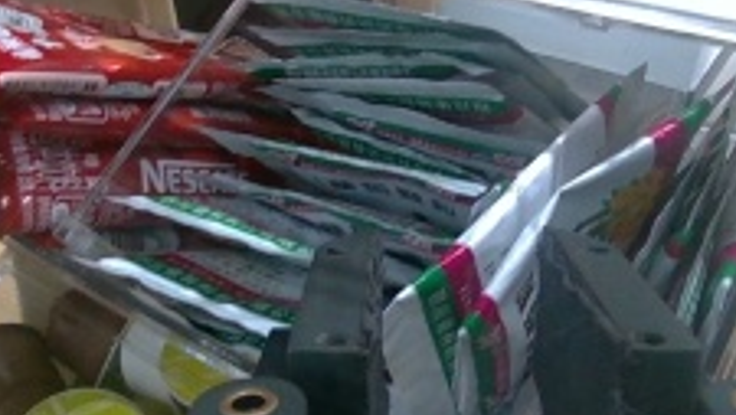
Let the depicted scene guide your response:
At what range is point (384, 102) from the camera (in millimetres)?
174

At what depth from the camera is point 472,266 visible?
134 mm

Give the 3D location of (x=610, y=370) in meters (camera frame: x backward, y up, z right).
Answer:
(-0.074, -0.017, 0.026)

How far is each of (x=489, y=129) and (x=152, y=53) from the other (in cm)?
8.3

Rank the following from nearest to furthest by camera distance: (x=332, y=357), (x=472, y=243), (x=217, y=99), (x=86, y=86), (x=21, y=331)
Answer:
(x=332, y=357) → (x=472, y=243) → (x=86, y=86) → (x=217, y=99) → (x=21, y=331)

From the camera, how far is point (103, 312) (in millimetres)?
301

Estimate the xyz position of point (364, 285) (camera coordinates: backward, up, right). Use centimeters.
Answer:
(-8.7, -1.0, 0.0)

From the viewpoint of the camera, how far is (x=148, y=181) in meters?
0.18

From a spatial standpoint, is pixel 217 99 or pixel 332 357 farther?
pixel 217 99

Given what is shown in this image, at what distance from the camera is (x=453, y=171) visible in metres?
0.16

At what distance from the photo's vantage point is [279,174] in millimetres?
181

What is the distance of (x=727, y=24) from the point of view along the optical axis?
0.398 ft

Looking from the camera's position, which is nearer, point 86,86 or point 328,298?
point 328,298

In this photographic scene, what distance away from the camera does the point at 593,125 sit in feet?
0.49

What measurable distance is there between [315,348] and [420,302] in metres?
0.06

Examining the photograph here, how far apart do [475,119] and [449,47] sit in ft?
0.06

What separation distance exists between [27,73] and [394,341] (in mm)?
89

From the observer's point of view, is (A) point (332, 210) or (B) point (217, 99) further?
(B) point (217, 99)

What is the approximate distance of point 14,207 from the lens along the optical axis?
6.06 inches

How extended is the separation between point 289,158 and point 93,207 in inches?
1.80

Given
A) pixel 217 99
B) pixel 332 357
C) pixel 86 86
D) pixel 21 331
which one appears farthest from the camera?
pixel 21 331

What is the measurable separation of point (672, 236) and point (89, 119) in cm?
12.4

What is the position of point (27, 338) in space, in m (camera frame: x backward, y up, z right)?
(-0.299, -0.055, -0.141)
